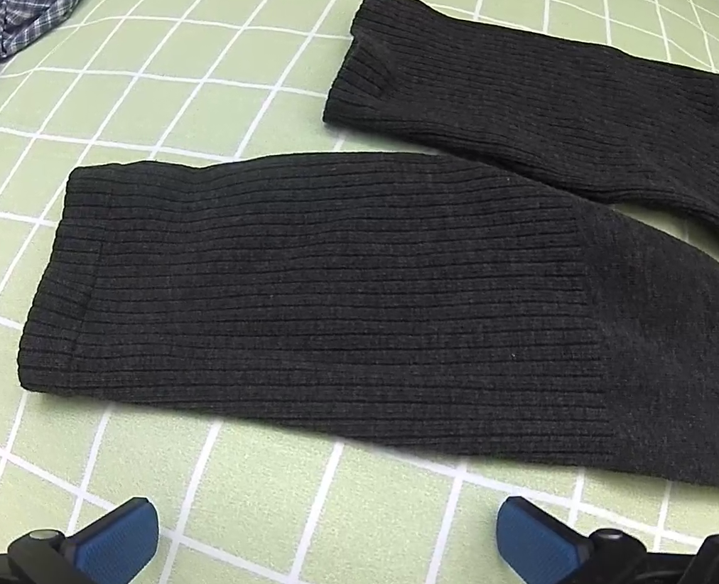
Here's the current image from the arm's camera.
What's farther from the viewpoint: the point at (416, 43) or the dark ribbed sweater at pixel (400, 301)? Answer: the point at (416, 43)
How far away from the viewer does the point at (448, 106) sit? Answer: 8.6 in
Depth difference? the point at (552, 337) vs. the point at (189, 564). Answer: 1.0 in
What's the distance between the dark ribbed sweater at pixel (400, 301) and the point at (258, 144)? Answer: 3.8 in
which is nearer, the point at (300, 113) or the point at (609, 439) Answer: the point at (609, 439)
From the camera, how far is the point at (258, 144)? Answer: 8.5 in
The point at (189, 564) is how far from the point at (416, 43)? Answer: 9.4 in
